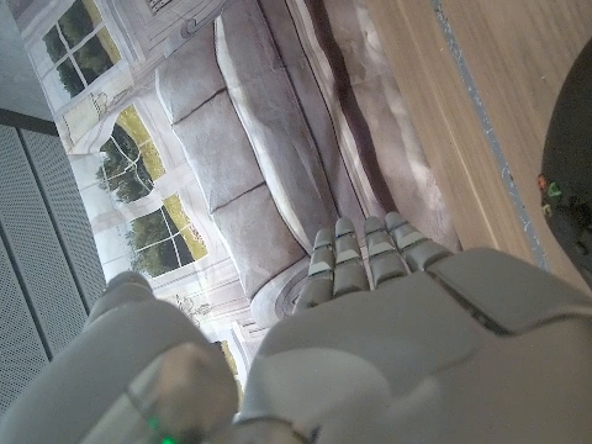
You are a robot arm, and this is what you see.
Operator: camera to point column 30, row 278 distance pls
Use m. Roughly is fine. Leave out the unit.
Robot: 1.32
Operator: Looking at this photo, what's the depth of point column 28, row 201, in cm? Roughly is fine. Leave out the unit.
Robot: 141
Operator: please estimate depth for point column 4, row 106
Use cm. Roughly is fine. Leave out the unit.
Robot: 147
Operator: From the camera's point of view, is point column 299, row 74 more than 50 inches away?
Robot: No
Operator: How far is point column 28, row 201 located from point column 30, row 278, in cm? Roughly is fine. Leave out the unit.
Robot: 34
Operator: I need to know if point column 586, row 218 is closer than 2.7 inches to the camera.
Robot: No
